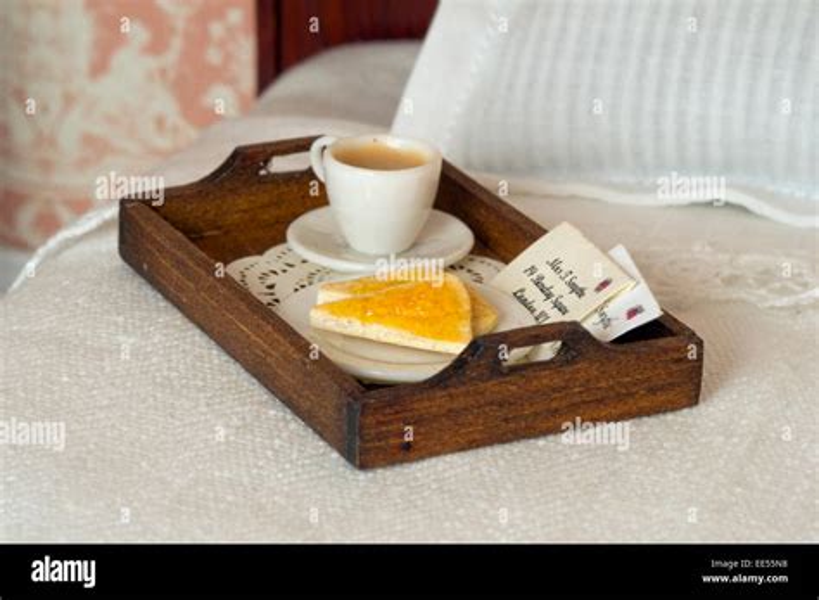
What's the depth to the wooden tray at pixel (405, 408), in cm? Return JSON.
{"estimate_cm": 17.0}

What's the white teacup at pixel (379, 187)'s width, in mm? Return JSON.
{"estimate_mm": 10}

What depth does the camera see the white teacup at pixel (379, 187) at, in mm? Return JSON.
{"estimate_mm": 198}

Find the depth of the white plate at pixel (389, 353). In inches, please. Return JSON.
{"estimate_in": 7.1}

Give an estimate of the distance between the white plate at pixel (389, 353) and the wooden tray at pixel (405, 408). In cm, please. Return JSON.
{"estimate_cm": 1.0}

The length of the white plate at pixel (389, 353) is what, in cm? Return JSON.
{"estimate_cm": 1.8}

